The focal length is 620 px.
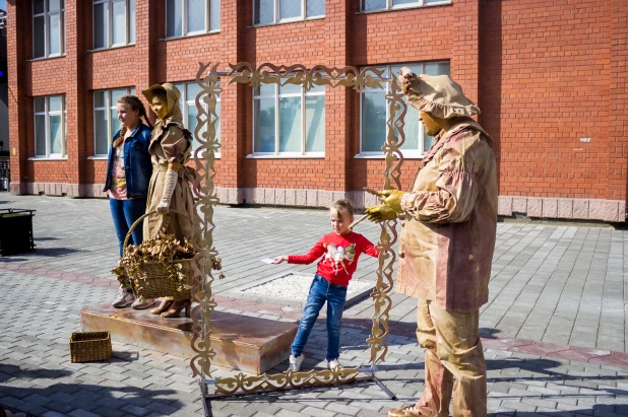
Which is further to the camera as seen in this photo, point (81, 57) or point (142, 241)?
point (81, 57)

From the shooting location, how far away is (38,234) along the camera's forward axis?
13.0 metres

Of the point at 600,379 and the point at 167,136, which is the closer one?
the point at 600,379

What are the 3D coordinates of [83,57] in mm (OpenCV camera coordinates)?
(-8195, -5391, 22156)

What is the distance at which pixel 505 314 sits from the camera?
6691 millimetres

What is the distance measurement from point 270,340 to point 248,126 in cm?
1385

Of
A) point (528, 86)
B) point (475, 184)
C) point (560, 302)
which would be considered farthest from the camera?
point (528, 86)

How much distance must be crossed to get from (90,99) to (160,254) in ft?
62.7

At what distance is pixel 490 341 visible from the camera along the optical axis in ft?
18.7

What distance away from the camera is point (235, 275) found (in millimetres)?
8648

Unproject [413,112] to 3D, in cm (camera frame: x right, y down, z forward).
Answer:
(262, -255, 1645)

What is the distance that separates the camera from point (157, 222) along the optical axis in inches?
222

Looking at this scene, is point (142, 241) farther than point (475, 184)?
Yes

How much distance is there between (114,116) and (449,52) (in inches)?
488

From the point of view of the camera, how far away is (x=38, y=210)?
18.2 m

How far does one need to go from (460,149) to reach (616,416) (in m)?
2.16

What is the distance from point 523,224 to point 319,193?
541 centimetres

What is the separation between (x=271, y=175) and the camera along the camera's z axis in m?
17.8

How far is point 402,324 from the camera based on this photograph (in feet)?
20.6

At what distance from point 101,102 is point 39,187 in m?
4.38

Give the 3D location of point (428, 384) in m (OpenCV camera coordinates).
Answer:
(0.72, 1.10, 3.91)

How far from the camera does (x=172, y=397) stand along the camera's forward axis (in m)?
4.41

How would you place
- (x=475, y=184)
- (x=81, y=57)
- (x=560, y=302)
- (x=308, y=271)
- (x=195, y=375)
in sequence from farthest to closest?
1. (x=81, y=57)
2. (x=308, y=271)
3. (x=560, y=302)
4. (x=195, y=375)
5. (x=475, y=184)
